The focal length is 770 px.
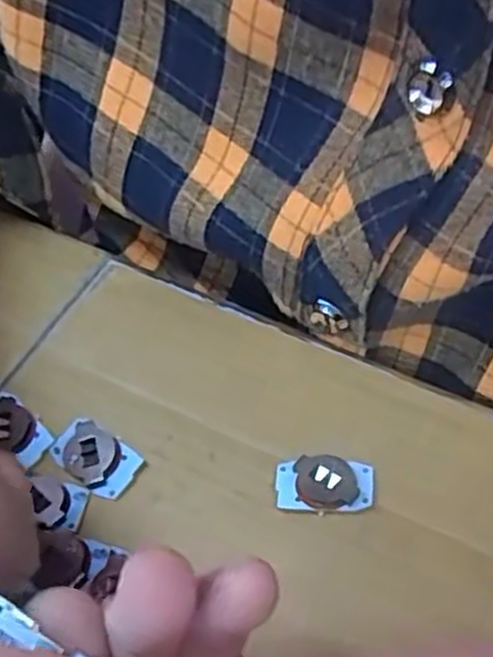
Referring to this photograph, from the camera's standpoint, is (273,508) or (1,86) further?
(1,86)

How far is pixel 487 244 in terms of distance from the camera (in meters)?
0.21

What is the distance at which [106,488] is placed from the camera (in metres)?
0.24

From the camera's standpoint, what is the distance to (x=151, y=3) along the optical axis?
26.1cm

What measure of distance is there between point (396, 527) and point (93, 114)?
17.1cm

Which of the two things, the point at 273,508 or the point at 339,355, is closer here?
the point at 273,508

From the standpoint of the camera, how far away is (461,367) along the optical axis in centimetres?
26.0

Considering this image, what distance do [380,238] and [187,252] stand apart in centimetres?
12.0

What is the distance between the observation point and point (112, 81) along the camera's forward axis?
0.913 ft

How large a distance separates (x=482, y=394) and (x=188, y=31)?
0.14m

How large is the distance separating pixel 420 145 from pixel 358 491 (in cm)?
10.0

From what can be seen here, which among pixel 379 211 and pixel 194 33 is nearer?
pixel 379 211

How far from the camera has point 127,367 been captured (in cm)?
27.1

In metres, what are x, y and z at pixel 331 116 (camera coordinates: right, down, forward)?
(0.026, -0.059, 0.240)

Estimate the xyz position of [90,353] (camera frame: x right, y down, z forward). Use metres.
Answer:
(-0.053, 0.011, 0.277)

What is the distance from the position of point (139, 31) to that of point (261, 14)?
5.1 centimetres

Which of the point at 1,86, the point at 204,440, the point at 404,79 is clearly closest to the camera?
the point at 404,79

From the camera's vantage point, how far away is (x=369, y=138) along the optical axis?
232 millimetres

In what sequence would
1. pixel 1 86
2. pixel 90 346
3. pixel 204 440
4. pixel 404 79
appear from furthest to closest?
pixel 1 86, pixel 90 346, pixel 204 440, pixel 404 79

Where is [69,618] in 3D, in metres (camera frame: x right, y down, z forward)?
(-0.034, 0.056, 0.143)

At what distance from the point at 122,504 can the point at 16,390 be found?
2.29 inches

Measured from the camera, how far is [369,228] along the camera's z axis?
0.23 meters

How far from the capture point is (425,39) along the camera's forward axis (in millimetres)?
210
